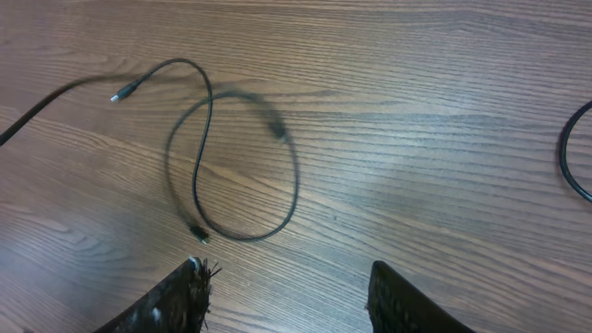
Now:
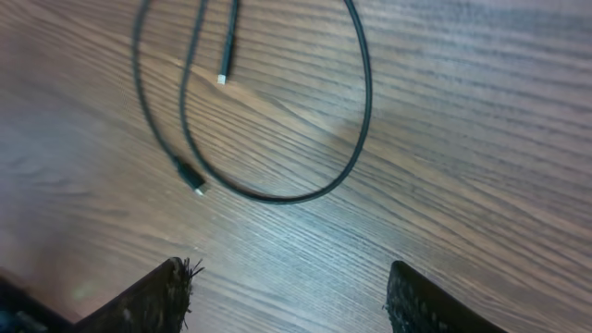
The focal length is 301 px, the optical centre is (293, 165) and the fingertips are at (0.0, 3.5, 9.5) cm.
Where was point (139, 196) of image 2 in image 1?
[164, 253]
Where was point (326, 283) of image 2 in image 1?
[294, 298]
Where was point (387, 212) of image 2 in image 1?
[322, 236]
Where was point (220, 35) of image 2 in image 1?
[216, 142]
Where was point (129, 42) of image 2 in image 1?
[163, 152]
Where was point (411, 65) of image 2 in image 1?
[318, 146]
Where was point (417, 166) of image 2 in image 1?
[334, 203]
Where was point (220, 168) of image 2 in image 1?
[218, 223]
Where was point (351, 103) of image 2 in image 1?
[290, 170]
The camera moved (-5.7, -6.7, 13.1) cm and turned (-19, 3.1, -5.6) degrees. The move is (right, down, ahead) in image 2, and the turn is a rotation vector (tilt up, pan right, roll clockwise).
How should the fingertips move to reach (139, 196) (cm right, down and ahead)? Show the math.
In image 1: (164, 253)
Lens distortion: small
Without the rotation = (164, 253) rotated by (19, -3.1, 5.6) degrees = (146, 138)
Parallax in y = 138 − 196 = -58 px
Pixels from centre = 138 − 165 = -27 px
Depth = (focal length × move down − pixels from centre × move ahead) / parallax = (301 × (-6.7) − (-27) × 13.1) / (-58) = (-2016.7 − (-353.7)) / (-58) = -1663 / (-58) = 28.7 cm
Right of the camera ≈ -14.8 cm
Down from the camera ≈ 3.0 cm
Offset = (right, down, depth) − fingertips = (-14.8, 3.0, 28.7) − (0.0, 3.5, 9.5) = (-14.8, -0.5, 19.2) cm
Between the fingers? no
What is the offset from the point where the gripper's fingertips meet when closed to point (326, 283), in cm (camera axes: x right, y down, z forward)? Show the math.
In image 1: (294, 298)
Lens distortion: small
Without the rotation = (294, 298) rotated by (19, -3.1, 5.6) degrees = (271, 190)
Parallax in y = 190 − 283 = -93 px
Pixels from centre = 190 − 165 = 25 px
Depth = (focal length × move down − pixels from centre × move ahead) / parallax = (301 × (-6.7) − 25 × 13.1) / (-93) = (-2016.7 − 327.5) / (-93) = -2344.2 / (-93) = 25.2 cm
Right of the camera = (x − centre x) × depth / focal length = (326 − 293) × 25.2 / 301 = 2.8 cm
Down from the camera = (y − centre y) × depth / focal length = (283 − 165) × 25.2 / 301 = 9.9 cm
Offset = (right, down, depth) − fingertips = (2.8, 9.9, 25.2) − (0.0, 3.5, 9.5) = (2.8, 6.4, 15.7) cm
Between the fingers? no
